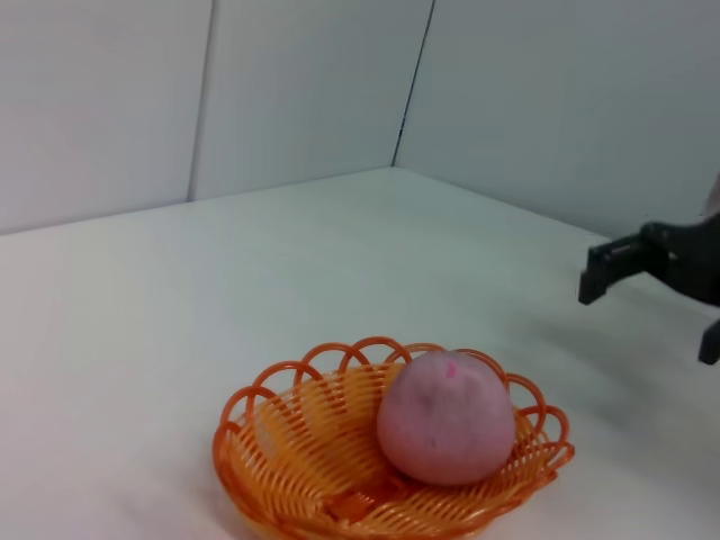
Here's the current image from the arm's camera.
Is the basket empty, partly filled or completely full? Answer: Partly filled
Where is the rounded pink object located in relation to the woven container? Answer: Inside the woven container
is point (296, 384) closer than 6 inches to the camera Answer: nope
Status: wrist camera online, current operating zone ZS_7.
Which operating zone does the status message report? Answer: The status message reports operating zone ZS_7.
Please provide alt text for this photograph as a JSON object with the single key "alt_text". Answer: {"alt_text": "A round pink object resting in an orange woven basket on a white surface, with a dark gripper at the right edge."}
